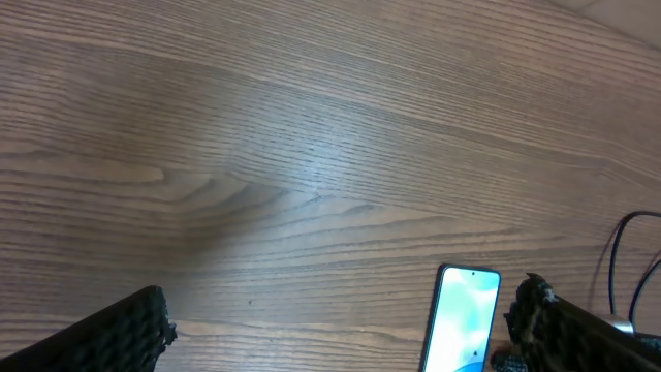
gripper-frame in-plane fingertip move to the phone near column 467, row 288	14.3 cm to the right / 17.9 cm down.
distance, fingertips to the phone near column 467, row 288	30.3 cm.
